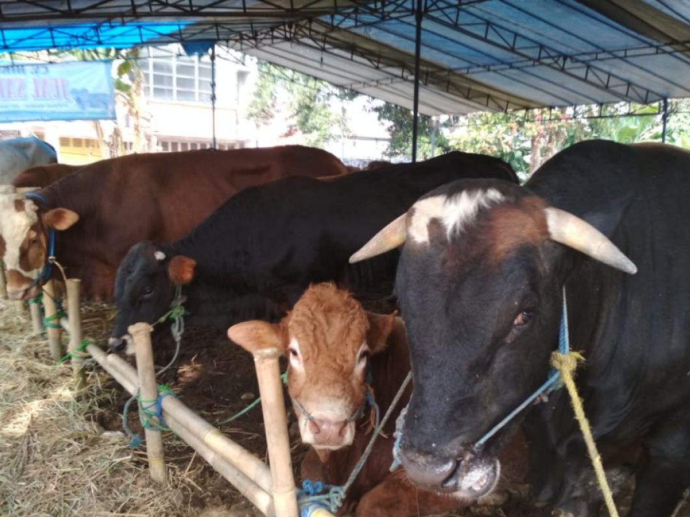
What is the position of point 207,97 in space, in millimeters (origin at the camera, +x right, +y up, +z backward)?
(-8163, 9528, -32577)

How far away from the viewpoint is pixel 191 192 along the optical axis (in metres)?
6.36

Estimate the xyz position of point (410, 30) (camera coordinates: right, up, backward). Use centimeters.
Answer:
(133, 461, -1106)

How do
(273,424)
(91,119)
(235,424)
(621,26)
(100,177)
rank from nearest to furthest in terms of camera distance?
(273,424), (235,424), (100,177), (621,26), (91,119)

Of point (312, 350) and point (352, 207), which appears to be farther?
point (352, 207)

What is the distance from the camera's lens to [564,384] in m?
1.89

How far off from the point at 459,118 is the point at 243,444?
2726cm

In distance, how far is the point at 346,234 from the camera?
15.9 ft

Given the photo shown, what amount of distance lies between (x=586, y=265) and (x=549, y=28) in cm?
860

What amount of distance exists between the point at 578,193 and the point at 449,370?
1.06 m

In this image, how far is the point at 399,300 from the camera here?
187 centimetres

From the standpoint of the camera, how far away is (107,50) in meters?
16.9

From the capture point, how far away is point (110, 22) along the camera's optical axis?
396 inches

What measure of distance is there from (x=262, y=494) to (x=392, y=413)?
92 cm

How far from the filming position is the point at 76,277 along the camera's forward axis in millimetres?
5938

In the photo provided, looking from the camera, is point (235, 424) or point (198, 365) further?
point (198, 365)

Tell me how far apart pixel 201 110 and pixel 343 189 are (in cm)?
2783

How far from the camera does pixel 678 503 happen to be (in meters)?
2.40

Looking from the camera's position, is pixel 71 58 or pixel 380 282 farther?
pixel 71 58

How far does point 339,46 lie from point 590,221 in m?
12.0

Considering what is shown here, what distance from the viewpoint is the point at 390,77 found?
15.1 meters

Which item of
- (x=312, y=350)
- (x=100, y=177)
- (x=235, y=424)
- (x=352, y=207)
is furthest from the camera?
(x=100, y=177)

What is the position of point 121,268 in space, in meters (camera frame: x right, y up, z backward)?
(-1.77, -0.08, -4.36)
